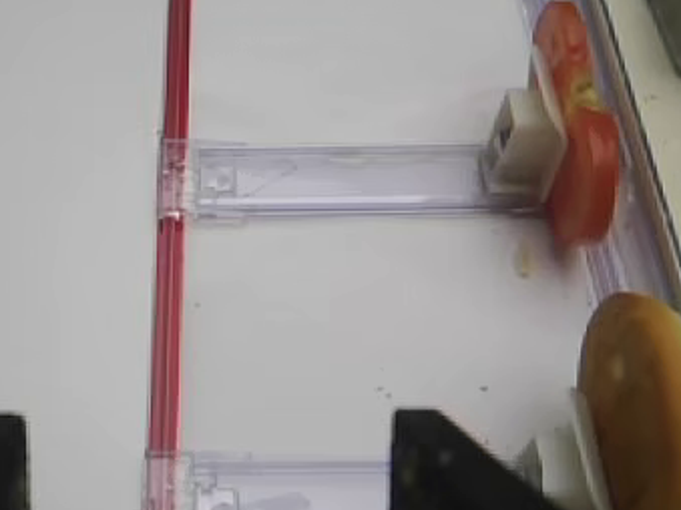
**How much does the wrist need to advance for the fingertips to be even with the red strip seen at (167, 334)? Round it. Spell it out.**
twenty-three centimetres

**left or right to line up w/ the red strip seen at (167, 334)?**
left

